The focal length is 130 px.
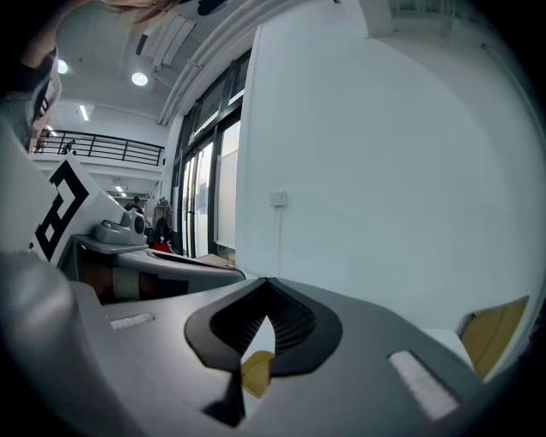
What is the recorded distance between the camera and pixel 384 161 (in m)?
0.412

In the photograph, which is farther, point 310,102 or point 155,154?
point 155,154

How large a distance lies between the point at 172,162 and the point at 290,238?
174.81 inches

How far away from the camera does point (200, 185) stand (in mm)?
2043

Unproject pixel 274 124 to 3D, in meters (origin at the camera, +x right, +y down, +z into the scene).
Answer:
(0.009, -0.600, 0.723)

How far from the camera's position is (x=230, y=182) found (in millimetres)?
1541

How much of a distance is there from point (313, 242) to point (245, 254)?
0.486 meters

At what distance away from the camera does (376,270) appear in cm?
43.6

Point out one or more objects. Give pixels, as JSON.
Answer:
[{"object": "container", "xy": [254, 374]}]

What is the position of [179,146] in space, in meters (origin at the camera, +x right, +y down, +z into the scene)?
(-2.825, -2.175, 3.111)

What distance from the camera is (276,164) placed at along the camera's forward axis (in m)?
0.724

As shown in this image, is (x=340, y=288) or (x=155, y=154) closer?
(x=340, y=288)

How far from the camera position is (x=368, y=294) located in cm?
44.4

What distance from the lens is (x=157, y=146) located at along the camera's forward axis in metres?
3.168

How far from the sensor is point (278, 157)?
0.715 m

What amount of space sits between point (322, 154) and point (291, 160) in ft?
0.561

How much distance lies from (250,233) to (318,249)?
45.4cm

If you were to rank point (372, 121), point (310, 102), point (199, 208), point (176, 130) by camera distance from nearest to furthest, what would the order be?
point (372, 121) < point (310, 102) < point (199, 208) < point (176, 130)
